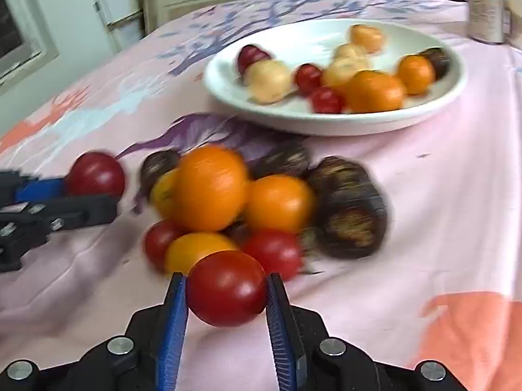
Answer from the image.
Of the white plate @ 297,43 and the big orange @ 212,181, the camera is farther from the white plate.
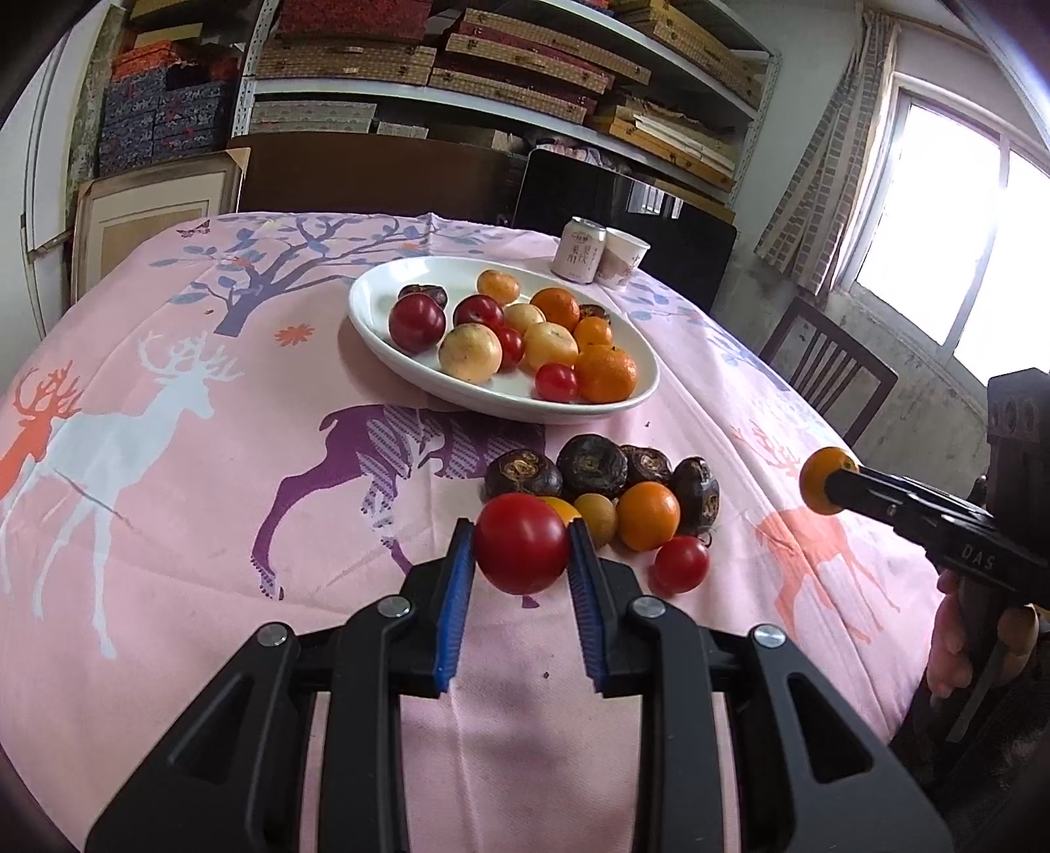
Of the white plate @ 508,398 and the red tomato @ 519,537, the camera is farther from the white plate.
